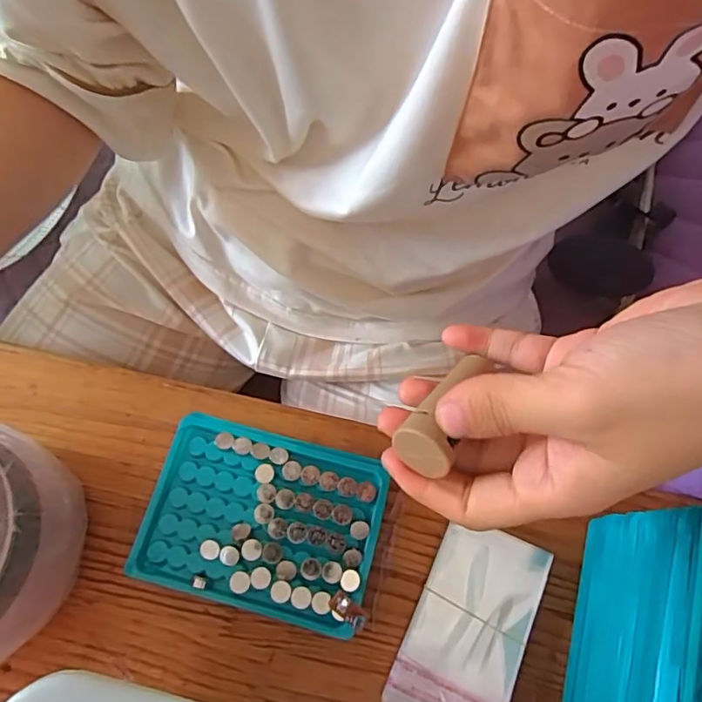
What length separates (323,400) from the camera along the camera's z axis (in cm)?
42.0

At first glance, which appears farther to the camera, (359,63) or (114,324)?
(114,324)

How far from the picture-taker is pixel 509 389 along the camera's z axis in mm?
170

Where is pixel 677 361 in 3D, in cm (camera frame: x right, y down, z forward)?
(8.2, 0.3, 14.1)

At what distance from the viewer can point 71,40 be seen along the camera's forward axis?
0.254 meters

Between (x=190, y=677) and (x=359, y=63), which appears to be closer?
(x=359, y=63)

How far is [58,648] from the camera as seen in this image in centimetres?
31.6

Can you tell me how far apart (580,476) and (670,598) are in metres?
0.115

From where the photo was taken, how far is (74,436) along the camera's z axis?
1.182 feet

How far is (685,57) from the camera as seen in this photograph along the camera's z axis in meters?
0.184

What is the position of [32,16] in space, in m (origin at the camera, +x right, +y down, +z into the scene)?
(-0.135, -0.142, 0.238)

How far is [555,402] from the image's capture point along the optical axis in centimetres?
15.9

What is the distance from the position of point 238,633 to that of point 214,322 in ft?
0.679

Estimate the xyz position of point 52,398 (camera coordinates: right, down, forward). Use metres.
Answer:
(-0.196, 0.031, 0.368)

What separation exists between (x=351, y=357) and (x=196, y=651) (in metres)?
0.208

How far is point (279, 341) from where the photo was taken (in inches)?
15.81

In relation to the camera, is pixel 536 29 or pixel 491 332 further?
pixel 491 332

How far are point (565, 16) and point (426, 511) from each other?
26.6 centimetres

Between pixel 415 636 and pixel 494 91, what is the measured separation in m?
0.278

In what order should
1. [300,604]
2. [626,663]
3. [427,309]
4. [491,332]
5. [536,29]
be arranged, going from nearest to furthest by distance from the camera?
1. [536,29]
2. [491,332]
3. [626,663]
4. [300,604]
5. [427,309]

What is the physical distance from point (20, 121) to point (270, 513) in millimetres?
248

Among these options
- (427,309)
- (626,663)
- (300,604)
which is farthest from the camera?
(427,309)

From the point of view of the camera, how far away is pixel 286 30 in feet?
0.741
